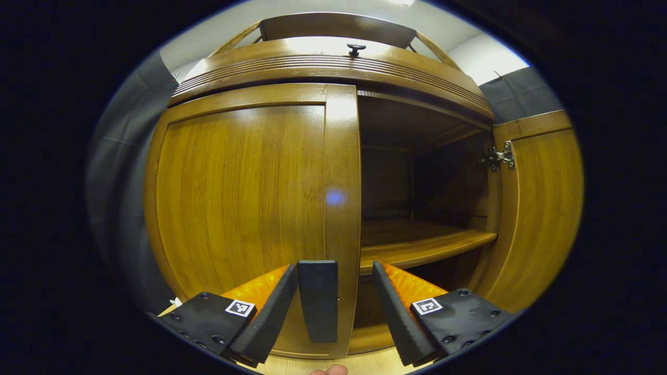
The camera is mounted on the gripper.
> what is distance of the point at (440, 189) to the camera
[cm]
38.1cm
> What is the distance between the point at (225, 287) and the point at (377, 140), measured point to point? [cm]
44.7cm
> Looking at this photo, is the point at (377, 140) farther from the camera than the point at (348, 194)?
Yes
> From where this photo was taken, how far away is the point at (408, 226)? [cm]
36.9cm
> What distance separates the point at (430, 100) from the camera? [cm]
17.3cm
